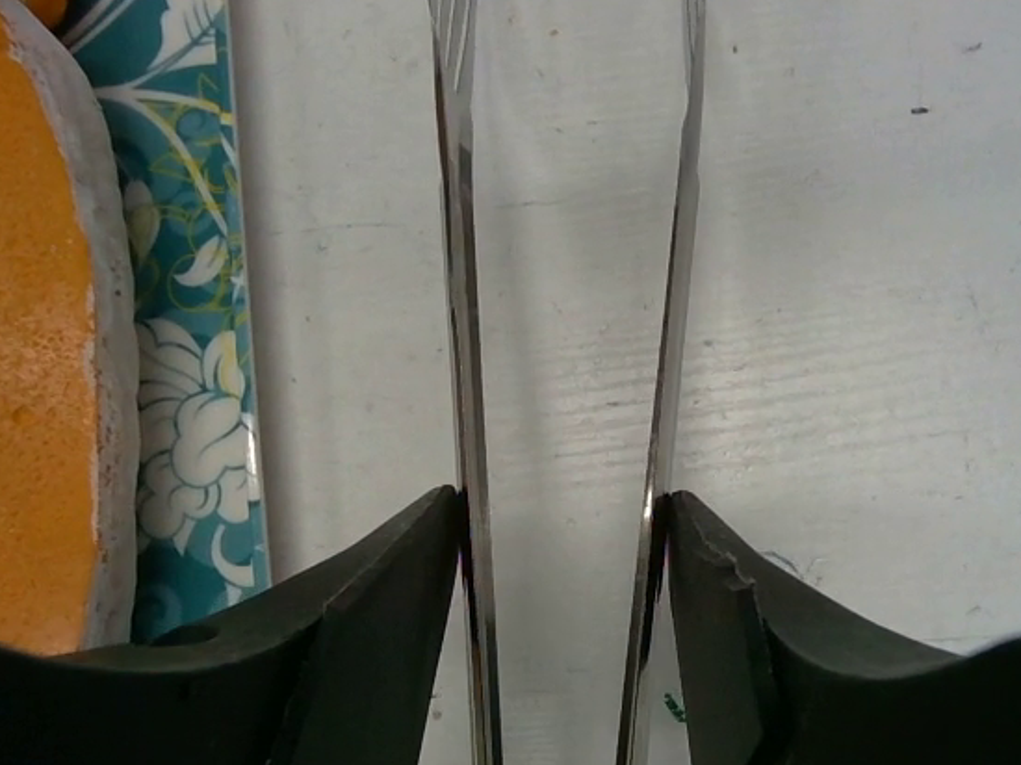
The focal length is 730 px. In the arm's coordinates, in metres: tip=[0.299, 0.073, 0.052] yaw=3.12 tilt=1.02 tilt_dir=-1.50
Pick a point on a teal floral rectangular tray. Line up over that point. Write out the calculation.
Teal floral rectangular tray: pixel (143, 32)
Where the gripper would land: (589, 512)
Error right in the picture ~ -0.134 m
Error up in the picture ~ 0.140 m
Picture right, in the arm's axes = (cos(yaw), sin(yaw)) = (cos(3.12), sin(3.12)) = (-1.000, 0.022)
Picture up, in the arm's axes = (-sin(yaw), cos(yaw)) = (-0.022, -1.000)
Move = error right * picture right + error up * picture up = -0.134 * (-1.000, 0.022) + 0.140 * (-0.022, -1.000) = (0.131, -0.143) m
Target = tip + move = (0.299, 0.073) + (0.131, -0.143) = (0.430, -0.070) m
Length of the move = sqrt(0.131**2 + (-0.143)**2) = 0.194 m
Lined up before moving (within 0.02 m)? 0.194 >= 0.02, so no
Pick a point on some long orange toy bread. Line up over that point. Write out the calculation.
Long orange toy bread: pixel (65, 296)
Where the gripper would land: (589, 512)
Error right in the picture ~ -0.117 m
Error up in the picture ~ 0.047 m
Picture right, in the arm's axes = (cos(yaw), sin(yaw)) = (cos(3.12), sin(3.12)) = (-1.000, 0.022)
Picture up, in the arm's axes = (-sin(yaw), cos(yaw)) = (-0.022, -1.000)
Move = error right * picture right + error up * picture up = -0.117 * (-1.000, 0.022) + 0.047 * (-0.022, -1.000) = (0.116, -0.050) m
Target = tip + move = (0.299, 0.073) + (0.116, -0.050) = (0.415, 0.023) m
Length of the move = sqrt(0.116**2 + (-0.050)**2) = 0.126 m
Lined up before moving (within 0.02 m)? 0.126 >= 0.02, so no
